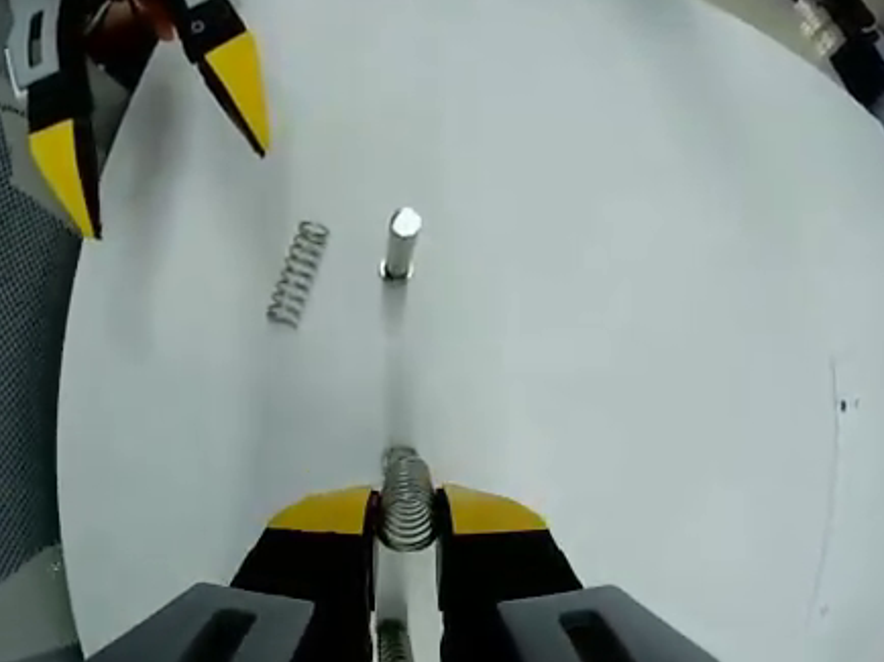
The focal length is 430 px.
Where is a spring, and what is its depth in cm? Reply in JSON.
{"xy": [308, 243], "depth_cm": 21.5}
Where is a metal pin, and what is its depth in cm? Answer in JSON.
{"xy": [404, 227], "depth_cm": 15.8}
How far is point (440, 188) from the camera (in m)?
0.23
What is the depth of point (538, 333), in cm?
21.1
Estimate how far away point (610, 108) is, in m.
0.26
